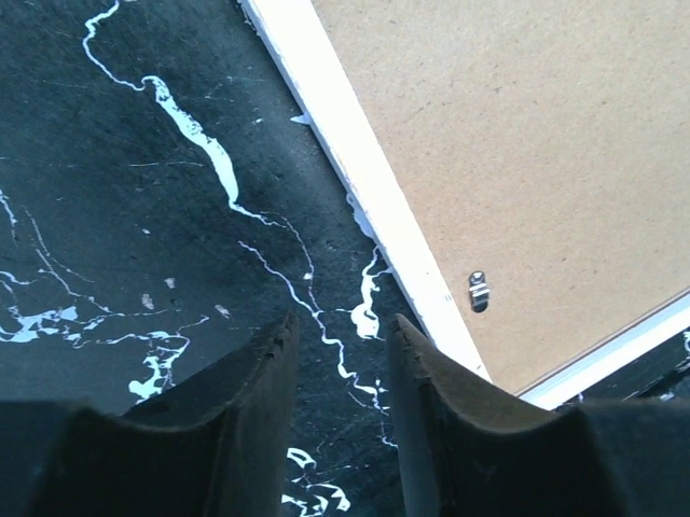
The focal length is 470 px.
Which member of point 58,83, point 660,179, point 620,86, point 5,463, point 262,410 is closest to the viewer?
point 5,463

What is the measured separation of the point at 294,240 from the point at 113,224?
0.064m

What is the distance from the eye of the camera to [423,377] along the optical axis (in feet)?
0.291

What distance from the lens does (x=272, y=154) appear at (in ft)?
0.537

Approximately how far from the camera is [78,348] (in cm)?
17.9

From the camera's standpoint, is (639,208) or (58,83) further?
(639,208)

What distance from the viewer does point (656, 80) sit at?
18.2 cm

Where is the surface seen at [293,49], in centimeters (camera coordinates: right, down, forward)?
(-1.5, -6.2, 13.9)

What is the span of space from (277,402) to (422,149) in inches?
4.11

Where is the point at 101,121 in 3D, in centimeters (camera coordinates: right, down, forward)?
(-7.5, -4.3, 14.4)

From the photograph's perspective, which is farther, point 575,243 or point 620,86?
point 575,243

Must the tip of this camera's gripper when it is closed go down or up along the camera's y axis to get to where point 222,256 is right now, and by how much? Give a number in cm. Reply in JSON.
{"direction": "up", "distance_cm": 2.0}

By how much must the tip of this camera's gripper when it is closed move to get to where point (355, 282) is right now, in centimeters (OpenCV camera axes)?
(0.6, -0.9, 5.0)

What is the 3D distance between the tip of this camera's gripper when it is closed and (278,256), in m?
0.047

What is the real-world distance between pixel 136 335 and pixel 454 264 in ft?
0.433

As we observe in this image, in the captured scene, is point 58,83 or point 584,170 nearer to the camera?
point 58,83

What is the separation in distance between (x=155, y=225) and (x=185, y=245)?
0.013 metres

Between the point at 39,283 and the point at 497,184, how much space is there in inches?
6.82

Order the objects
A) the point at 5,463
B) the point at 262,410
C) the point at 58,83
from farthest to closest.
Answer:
the point at 58,83
the point at 262,410
the point at 5,463

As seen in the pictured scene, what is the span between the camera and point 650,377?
30.2cm

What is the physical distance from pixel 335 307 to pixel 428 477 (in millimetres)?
133

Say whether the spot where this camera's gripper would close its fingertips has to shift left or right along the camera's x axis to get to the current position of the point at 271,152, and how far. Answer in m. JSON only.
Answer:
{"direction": "left", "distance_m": 0.024}

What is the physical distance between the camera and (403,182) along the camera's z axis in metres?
0.172

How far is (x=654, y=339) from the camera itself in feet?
0.811

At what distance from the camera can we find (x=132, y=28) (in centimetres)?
13.5

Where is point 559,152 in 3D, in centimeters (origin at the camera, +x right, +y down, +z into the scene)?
(8.5, -4.2, 18.5)

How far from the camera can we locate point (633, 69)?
17.7 cm
